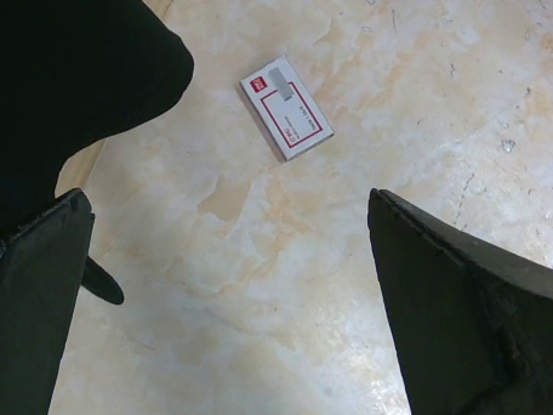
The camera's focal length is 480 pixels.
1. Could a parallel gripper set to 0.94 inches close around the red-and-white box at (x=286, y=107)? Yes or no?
no
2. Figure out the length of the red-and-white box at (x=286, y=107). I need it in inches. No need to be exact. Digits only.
3
